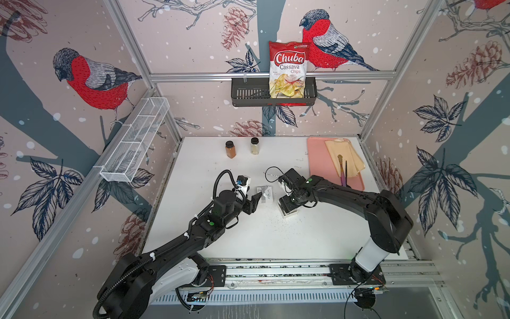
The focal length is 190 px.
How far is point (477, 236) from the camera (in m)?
0.606
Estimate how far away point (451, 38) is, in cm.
67.3
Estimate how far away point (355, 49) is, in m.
0.878
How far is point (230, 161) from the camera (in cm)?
111.0
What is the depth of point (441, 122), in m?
0.709
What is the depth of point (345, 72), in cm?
94.0
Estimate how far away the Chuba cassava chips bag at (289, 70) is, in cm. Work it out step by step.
Actual size ≈ 24.1 cm
Endpoints: (289, 41), (289, 98)
Size in pixels = 98 - 41 = 57 px
Distance from the camera = focal length * actual size / size in pixels = 190 * 24.1 / 57 = 80.3 cm
